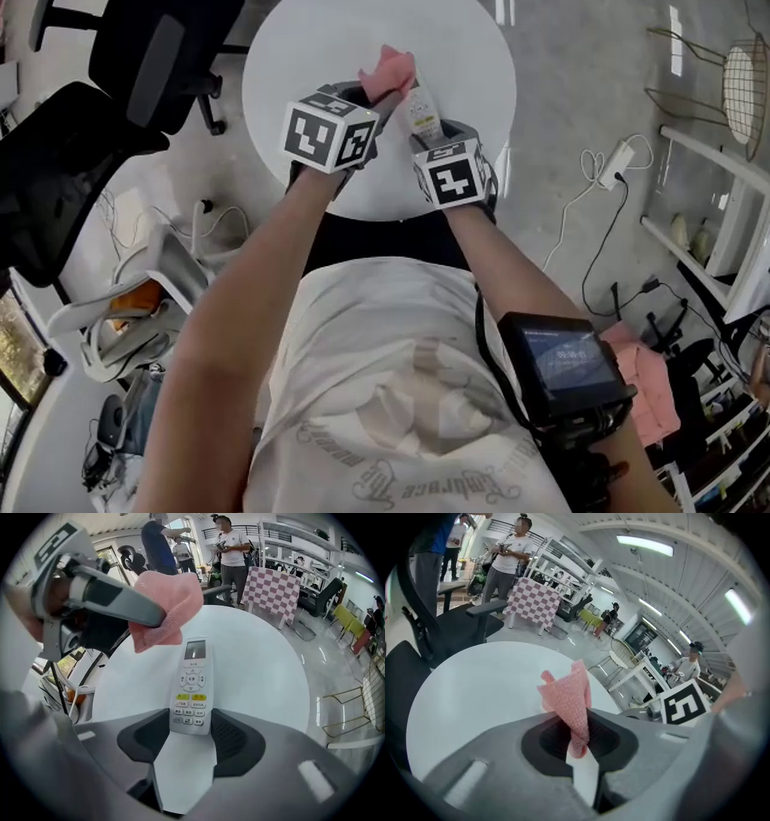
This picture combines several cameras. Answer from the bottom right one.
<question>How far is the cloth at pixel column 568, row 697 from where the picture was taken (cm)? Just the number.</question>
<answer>7.4</answer>
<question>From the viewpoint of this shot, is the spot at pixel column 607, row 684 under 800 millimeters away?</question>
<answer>No.</answer>
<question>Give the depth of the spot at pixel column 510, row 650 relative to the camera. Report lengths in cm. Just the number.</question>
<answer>20.1</answer>
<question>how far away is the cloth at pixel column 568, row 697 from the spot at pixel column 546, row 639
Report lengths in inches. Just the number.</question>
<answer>63.3</answer>
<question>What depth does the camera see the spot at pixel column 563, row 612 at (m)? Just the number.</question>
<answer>1.524</answer>
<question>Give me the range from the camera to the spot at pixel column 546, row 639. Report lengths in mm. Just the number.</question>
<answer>1518</answer>
